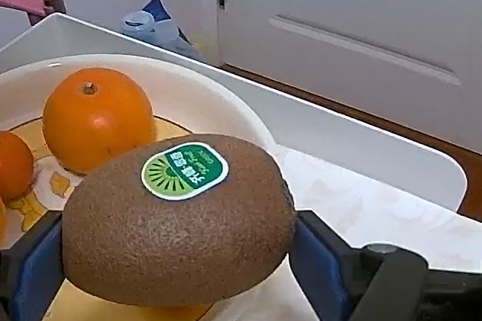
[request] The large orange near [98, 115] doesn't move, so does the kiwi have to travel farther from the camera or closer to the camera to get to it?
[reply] farther
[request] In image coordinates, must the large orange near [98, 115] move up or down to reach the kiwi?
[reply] down
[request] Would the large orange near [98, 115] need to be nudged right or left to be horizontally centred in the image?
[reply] right
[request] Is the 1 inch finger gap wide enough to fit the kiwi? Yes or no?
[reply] No
